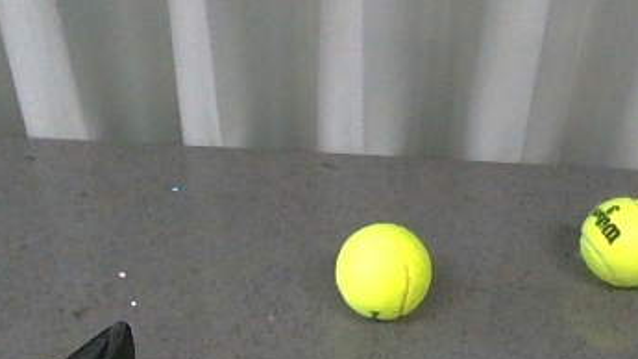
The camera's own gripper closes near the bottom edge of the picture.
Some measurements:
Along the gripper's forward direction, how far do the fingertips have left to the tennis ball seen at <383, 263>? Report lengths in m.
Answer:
Roughly 0.332 metres
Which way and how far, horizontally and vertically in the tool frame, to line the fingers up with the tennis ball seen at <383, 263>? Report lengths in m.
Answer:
0.006 metres right, then 0.215 metres down
